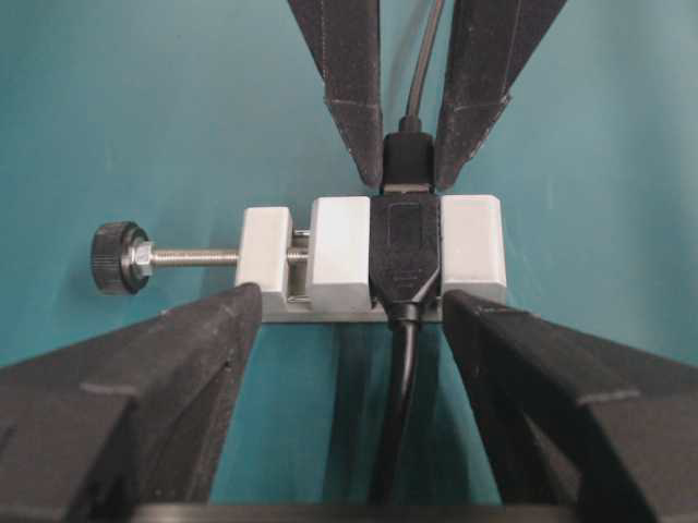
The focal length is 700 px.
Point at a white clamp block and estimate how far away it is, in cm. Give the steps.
Pixel: (267, 226)
Opposite edges: (239, 257), (286, 261)
Apparent span = sqrt((286 - 239)^2 + (261 - 257)^2) = 47 px
Real span ≈ 1.1 cm
Distance = focal length * real span / apparent span = 700 * 1.1 / 47 = 16.4 cm
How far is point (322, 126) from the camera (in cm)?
21.5
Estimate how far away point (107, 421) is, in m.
0.089
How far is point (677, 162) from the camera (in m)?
0.195
